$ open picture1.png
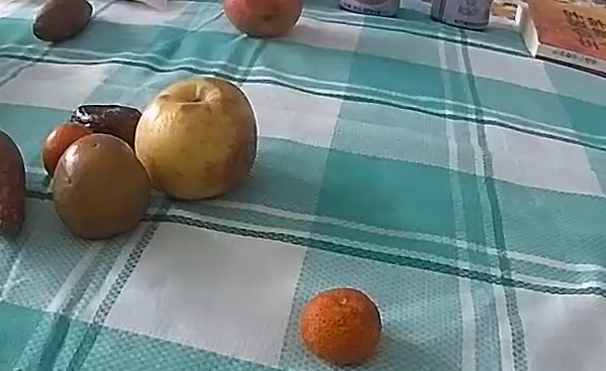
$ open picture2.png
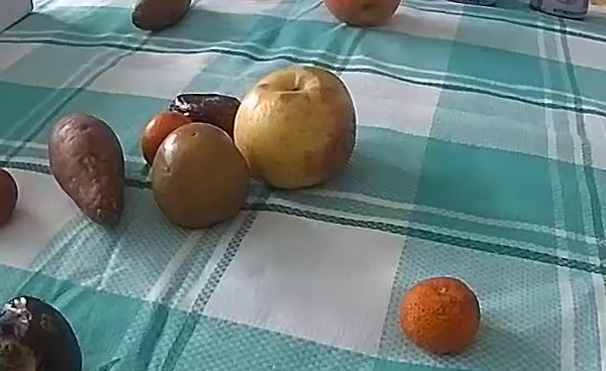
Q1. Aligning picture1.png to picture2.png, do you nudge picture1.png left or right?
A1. right

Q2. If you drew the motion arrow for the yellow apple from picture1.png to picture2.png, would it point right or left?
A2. right

